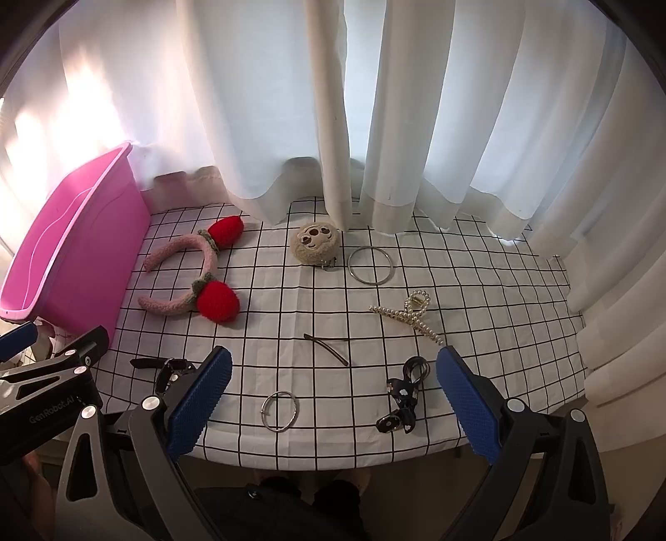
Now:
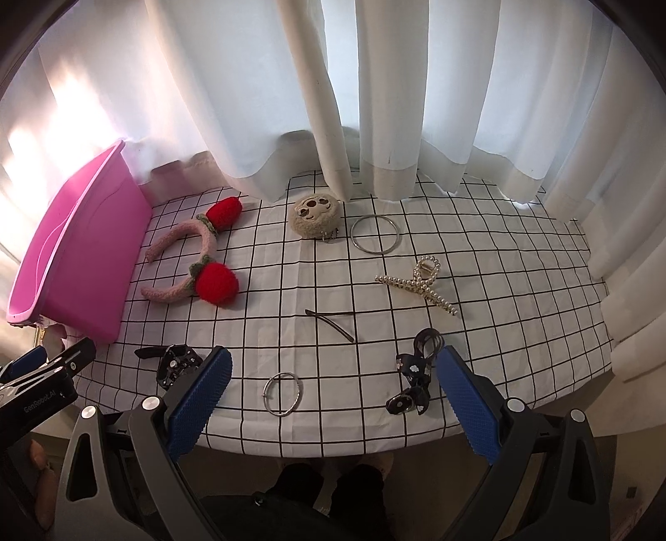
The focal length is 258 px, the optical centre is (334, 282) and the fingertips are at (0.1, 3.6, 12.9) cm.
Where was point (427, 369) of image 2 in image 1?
[414, 392]
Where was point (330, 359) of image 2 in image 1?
[325, 381]
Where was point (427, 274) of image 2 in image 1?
[417, 306]
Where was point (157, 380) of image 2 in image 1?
[156, 392]
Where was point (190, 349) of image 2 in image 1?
[189, 364]
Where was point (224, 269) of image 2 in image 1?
[226, 288]
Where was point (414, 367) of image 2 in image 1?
[403, 391]
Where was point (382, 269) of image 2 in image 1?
[376, 299]
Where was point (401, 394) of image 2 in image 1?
[390, 415]
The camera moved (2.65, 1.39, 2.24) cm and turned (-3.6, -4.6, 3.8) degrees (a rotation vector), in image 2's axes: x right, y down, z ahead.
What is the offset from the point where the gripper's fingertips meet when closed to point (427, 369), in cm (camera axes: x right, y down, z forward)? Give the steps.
In image 1: (414, 392)
Lens distortion: too large to triangulate
Depth ≈ 25.3 cm
Right of the camera ≈ 9.9 cm
Down from the camera ≈ 9.3 cm
Offset = (right, down, depth) - fingertips = (9.9, 9.3, 25.3) - (0.1, 3.6, 12.9) = (9.8, 5.7, 12.4) cm
Between the fingers? no
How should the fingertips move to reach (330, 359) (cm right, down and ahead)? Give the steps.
In image 1: (325, 381)
Lens distortion: small
Corrected for the turn = (325, 381) rotated by (3.6, 4.6, -3.8) degrees = (352, 363)
Disparity in x = 352 - 330 = 22 px
Pixels from centre = 352 - 334 = 18 px
Depth = (focal length * move right - pixels from centre * move ahead) / disparity = (258 * 2.65 - 18 * 2.24) / 22 = (683.7 - 40.32) / 22 = 643.38 / 22 = 29.2 cm
Right of the camera ≈ -0.5 cm
Down from the camera ≈ 9.1 cm
Offset = (right, down, depth) - fingertips = (-0.5, 9.1, 29.2) - (0.1, 3.6, 12.9) = (-0.6, 5.5, 16.3) cm
Between the fingers? no
